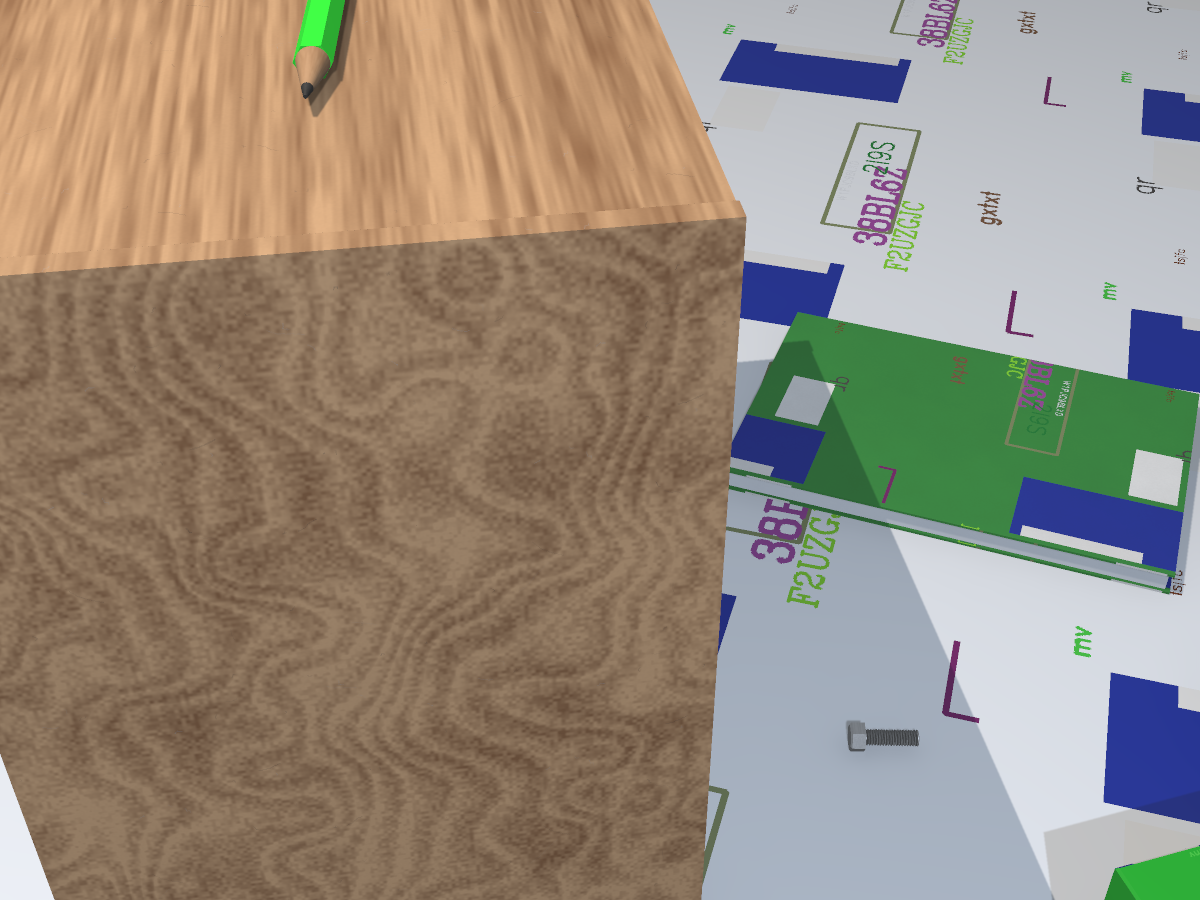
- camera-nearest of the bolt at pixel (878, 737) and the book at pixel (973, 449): the bolt
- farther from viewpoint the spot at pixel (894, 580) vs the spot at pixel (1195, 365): the spot at pixel (1195, 365)
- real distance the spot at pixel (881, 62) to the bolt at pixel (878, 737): 57.0 cm
